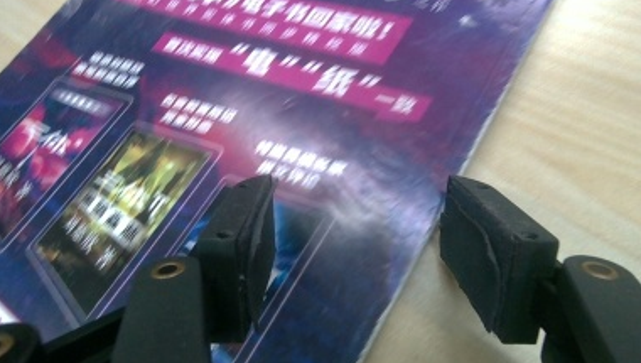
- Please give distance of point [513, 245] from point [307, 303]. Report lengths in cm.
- 6.4 cm
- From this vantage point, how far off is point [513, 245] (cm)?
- 6.6 cm
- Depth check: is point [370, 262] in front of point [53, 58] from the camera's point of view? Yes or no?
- yes
